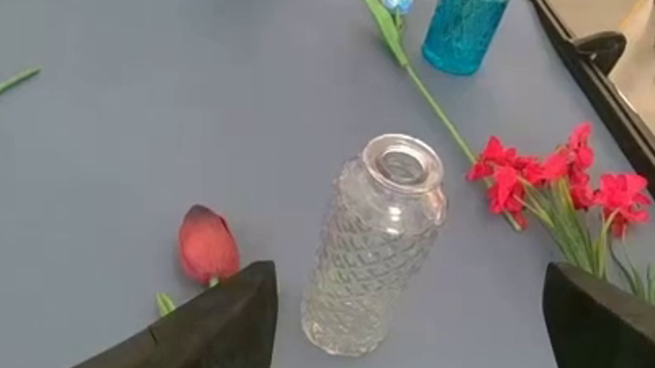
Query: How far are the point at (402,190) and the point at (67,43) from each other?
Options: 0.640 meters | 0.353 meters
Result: 0.353 meters
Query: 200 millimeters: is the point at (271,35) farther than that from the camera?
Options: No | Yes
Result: Yes
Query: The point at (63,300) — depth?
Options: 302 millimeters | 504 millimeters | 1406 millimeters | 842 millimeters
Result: 302 millimeters
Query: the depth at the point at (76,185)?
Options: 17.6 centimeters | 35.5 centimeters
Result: 35.5 centimeters
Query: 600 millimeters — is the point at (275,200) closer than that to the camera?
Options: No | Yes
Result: Yes
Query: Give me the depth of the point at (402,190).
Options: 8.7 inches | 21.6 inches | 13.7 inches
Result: 8.7 inches
